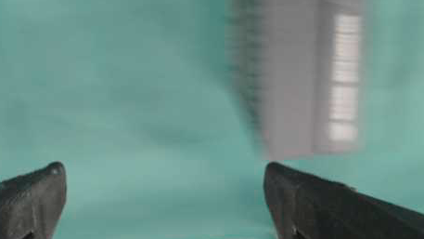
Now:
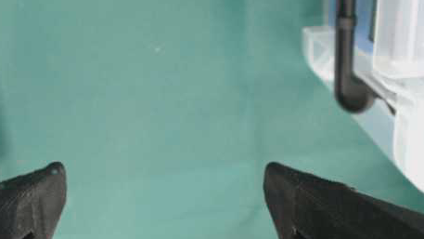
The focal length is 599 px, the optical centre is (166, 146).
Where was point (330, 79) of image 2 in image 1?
out of view
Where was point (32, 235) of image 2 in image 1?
on the gripper
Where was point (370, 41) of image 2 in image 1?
out of view
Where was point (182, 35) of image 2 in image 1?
out of view
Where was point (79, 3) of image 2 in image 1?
out of view
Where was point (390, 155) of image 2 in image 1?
out of view
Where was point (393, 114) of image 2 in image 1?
out of view
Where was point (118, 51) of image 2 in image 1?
out of view
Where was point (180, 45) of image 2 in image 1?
out of view
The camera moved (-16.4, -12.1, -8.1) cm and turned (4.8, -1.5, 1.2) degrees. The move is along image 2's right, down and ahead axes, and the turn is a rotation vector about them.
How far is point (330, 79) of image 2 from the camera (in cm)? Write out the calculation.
Match in image 1: out of view, so can't triangulate
Depth ≈ 36.8 cm
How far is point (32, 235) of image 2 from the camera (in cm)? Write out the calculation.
Match in image 1: it moves with the camera, so can't triangulate
Depth ≈ 14.8 cm
